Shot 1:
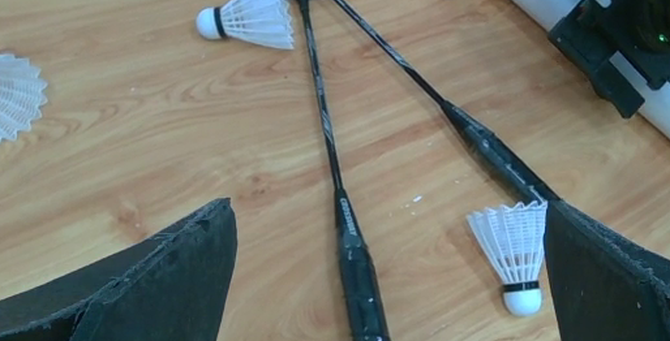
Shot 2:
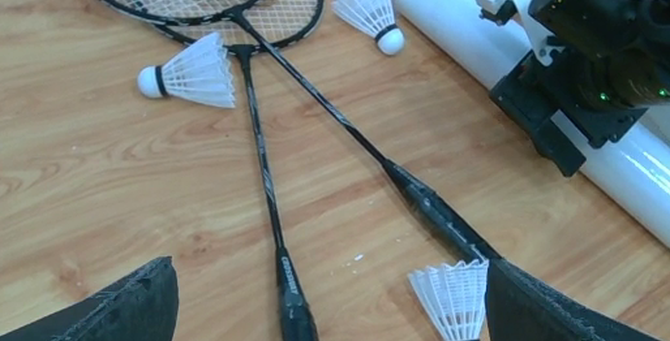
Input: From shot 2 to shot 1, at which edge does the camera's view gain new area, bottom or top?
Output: bottom
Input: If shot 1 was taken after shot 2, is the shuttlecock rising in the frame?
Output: yes
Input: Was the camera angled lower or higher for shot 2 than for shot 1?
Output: higher
